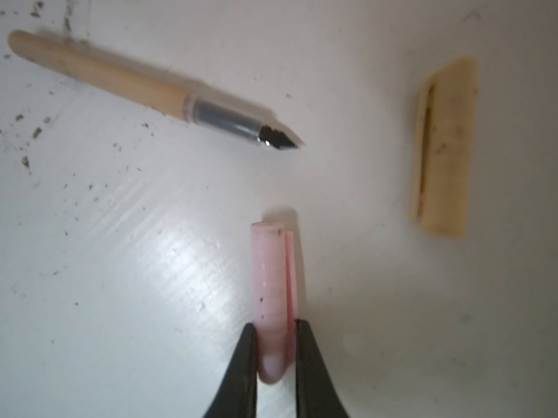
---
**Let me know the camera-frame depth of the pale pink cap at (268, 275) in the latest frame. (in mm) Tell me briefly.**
Roughly 87 millimeters.

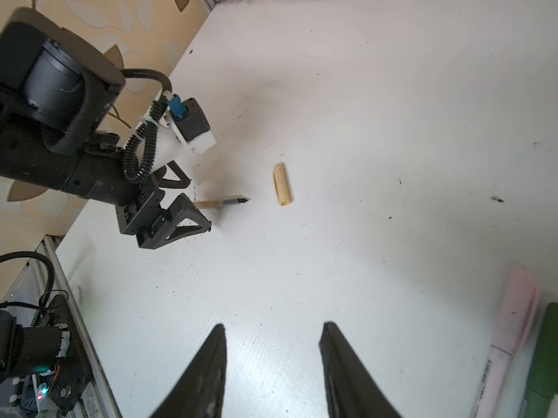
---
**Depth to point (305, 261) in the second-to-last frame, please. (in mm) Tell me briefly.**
Estimated at 97 millimeters.

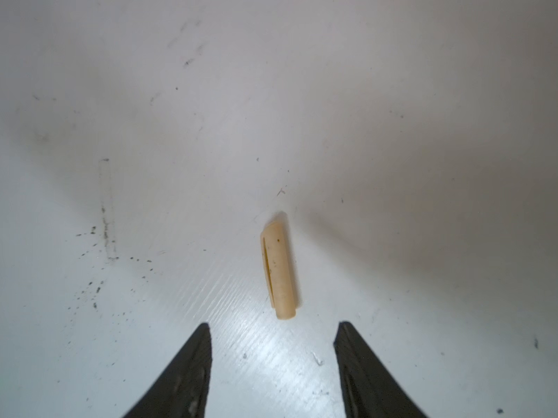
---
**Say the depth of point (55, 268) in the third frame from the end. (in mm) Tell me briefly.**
Somewhere near 104 millimeters.

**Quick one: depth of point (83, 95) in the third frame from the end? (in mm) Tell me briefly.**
Roughly 97 millimeters from the viewpoint.

